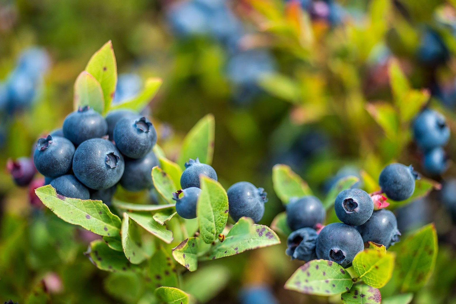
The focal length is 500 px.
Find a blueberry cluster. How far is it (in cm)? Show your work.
Location: (351, 219)
Endpoints: (285, 252), (414, 187)
Size in the image = sqrt((414 - 285)**2 + (252 - 187)**2) = 144 px
True size ~ 2.8 cm
Depth = focal length * true size / size in the image = 500 * 2.8 / 144 = 9.7 cm
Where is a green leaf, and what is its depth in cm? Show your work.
Location: (81, 212)
Endpoints: (34, 191), (119, 228)
Size in the image = sqrt((119 - 34)**2 + (228 - 191)**2) = 93 px
True size ~ 1.7 cm
Depth = focal length * true size / size in the image = 500 * 1.7 / 93 = 9.1 cm
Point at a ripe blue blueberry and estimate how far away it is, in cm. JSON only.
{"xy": [98, 164], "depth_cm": 9.1}
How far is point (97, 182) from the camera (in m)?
0.093
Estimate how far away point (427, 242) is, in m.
0.107
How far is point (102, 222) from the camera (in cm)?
9.5
